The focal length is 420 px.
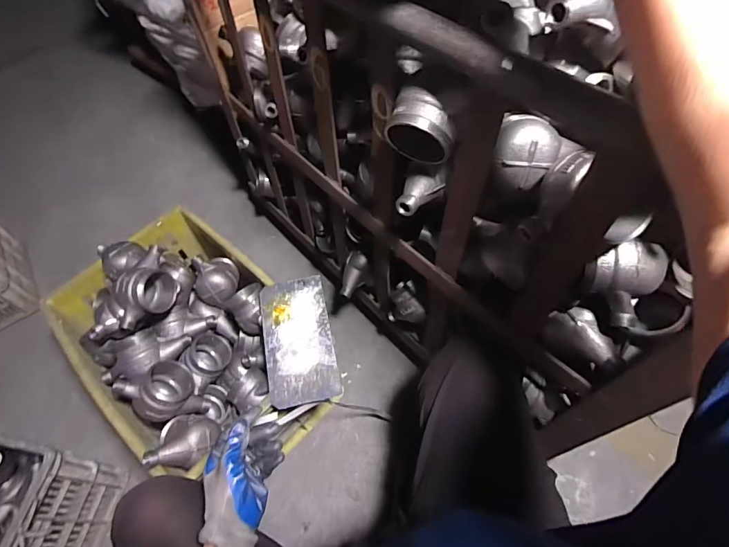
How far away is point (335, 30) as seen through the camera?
23.75 inches

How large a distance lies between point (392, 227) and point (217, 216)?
89.6 centimetres

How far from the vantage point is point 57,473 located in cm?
69.6

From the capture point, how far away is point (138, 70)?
173.7 cm

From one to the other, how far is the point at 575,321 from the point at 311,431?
0.630m

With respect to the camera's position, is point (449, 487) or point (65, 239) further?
point (65, 239)

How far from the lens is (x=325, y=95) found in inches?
23.69

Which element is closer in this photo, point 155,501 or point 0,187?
point 155,501

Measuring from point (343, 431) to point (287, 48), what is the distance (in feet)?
2.585

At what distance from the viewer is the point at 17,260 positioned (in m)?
1.147

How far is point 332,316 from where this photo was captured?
110.5 cm

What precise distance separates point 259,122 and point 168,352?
0.483 m

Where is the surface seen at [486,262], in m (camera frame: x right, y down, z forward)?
(0.154, -0.014, 0.539)

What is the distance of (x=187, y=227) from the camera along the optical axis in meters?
0.953

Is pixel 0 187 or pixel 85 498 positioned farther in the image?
pixel 0 187

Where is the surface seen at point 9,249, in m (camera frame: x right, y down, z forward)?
(-1.011, -0.067, 1.142)

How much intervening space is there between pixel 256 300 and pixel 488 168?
0.517 metres

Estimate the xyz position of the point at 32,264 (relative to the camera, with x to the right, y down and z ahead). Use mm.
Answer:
(-993, -25, 1204)

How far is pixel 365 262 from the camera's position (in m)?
0.866

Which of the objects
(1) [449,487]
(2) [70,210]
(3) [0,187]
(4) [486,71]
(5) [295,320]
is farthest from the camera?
(2) [70,210]

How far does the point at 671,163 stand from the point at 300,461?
0.864 metres

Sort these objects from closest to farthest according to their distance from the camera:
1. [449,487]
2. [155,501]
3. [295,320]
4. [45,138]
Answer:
[155,501]
[449,487]
[295,320]
[45,138]

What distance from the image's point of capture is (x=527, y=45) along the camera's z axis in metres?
0.399
